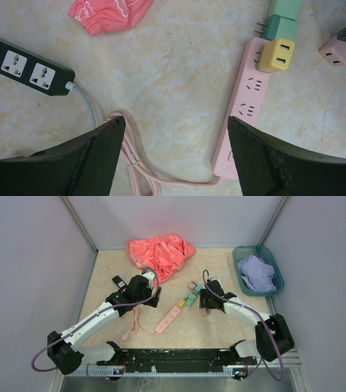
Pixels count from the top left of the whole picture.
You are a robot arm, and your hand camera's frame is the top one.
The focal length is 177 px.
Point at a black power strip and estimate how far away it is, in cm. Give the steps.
Position in the image: (32, 69)
Endpoints: (27, 86), (41, 56)
Size in the image = sqrt((41 - 27)^2 + (86 - 56)^2) = 33 px
Actual size ≈ 5.2 cm
Distance from the camera = focal length * actual size / size in the image = 177 * 5.2 / 33 = 27.9 cm
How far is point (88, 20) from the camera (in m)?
0.265
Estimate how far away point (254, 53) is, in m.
0.273
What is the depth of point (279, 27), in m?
0.272
